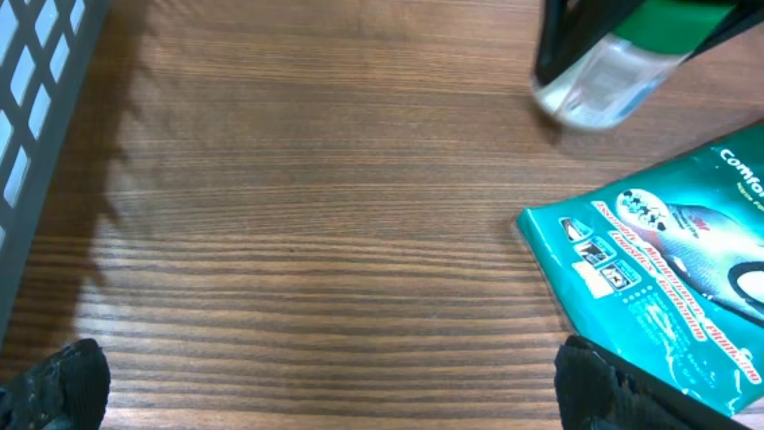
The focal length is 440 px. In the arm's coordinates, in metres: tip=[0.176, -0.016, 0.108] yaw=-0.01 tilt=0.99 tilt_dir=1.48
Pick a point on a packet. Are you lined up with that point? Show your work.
Packet: pixel (648, 246)
Where the gripper would land if it went straight down: (298, 413)
Gap right in the image ~ 0.199 m
Gap up in the image ~ 0.091 m
Image right, in the arm's axes = (cos(yaw), sin(yaw)) = (cos(-0.01), sin(-0.01)) = (1.000, -0.010)
Image up, in the arm's axes = (-sin(yaw), cos(yaw)) = (0.010, 1.000)
Move = gap right * image right + gap up * image up = 0.199 * (1.000, -0.010) + 0.091 * (0.010, 1.000) = (0.200, 0.089) m
Goal = tip + move = (0.176, -0.016) + (0.200, 0.089) = (0.376, 0.073) m
Distance to move = sqrt(0.200**2 + 0.089**2) = 0.219 m
Lined up (within 0.02 m)? 0.219 >= 0.02, so no
